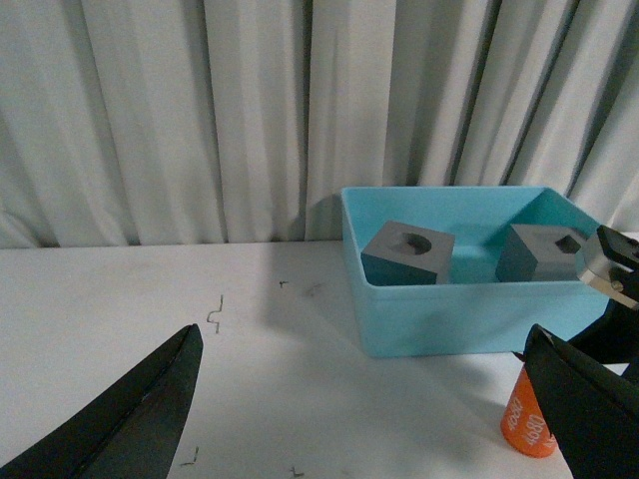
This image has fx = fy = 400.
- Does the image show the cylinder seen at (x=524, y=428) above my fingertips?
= no
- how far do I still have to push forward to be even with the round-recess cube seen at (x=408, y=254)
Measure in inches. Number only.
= 12.2
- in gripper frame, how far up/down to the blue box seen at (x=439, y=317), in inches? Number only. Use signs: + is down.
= +7.5
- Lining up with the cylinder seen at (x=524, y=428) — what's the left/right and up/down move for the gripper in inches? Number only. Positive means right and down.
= +6.3, +8.8
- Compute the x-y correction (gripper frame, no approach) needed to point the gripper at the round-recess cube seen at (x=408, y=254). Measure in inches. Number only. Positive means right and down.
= +3.7, +6.6
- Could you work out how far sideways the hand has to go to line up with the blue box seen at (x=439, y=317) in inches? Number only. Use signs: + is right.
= +4.4
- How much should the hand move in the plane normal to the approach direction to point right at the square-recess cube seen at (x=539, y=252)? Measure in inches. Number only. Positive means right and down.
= +9.8, +6.6
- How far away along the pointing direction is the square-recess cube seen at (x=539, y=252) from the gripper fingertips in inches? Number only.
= 12.5
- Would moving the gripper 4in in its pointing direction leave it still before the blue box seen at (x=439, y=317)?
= yes
